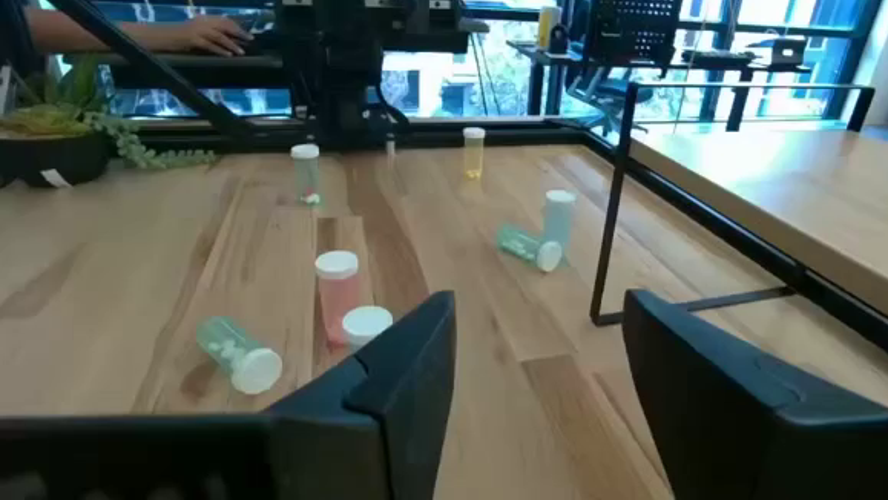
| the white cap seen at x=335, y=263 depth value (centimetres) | 31.4 |
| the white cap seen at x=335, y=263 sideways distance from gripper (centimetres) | 11.6 to the left |
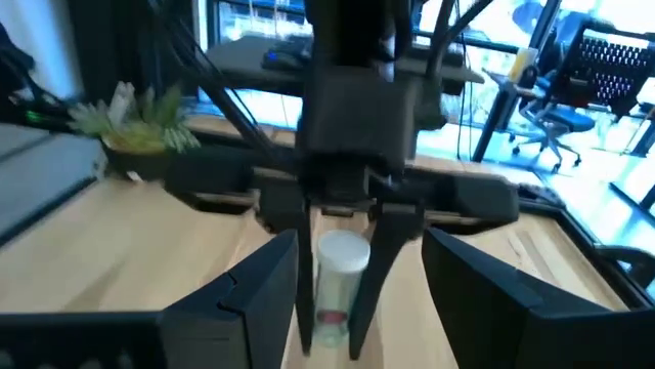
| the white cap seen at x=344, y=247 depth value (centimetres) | 16.3 |
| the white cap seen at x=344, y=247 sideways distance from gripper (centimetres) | 0.6 to the left |
